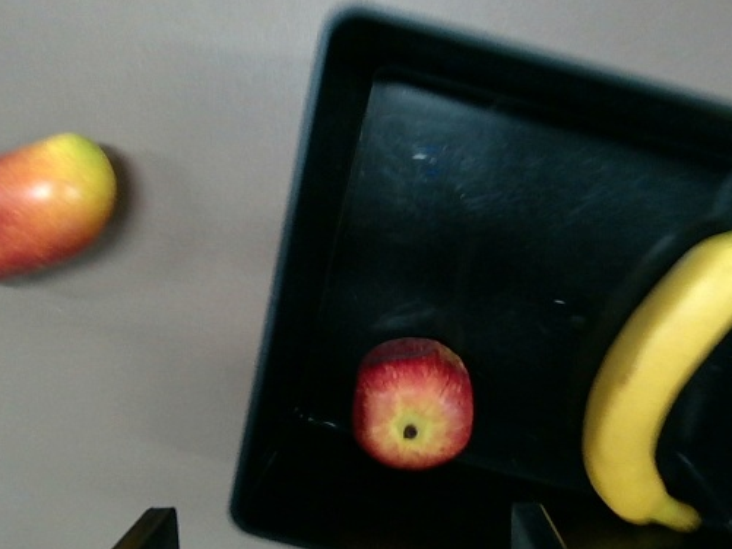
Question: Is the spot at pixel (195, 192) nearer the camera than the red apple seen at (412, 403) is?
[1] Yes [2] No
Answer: [2]

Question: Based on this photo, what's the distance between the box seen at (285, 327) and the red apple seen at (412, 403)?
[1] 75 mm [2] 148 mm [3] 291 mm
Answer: [1]

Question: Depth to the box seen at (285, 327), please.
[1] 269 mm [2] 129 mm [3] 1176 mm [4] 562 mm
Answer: [1]

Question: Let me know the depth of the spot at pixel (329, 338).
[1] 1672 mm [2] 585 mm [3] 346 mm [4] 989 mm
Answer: [3]

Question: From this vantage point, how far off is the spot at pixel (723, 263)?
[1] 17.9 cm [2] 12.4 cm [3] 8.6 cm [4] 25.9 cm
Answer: [4]

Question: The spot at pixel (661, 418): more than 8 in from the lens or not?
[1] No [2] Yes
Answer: [2]

